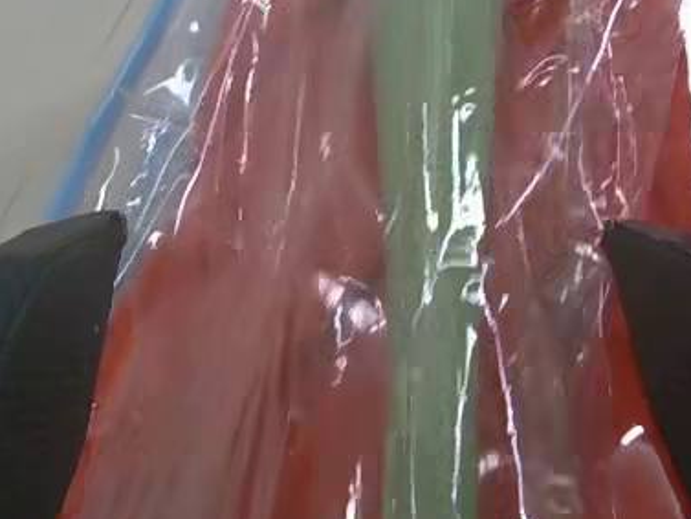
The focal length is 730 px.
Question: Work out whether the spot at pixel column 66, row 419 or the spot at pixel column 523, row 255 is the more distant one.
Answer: The spot at pixel column 523, row 255

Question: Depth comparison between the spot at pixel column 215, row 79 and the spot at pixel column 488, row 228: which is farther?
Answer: The spot at pixel column 215, row 79

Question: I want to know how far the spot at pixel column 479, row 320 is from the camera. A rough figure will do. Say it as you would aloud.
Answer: Ten centimetres

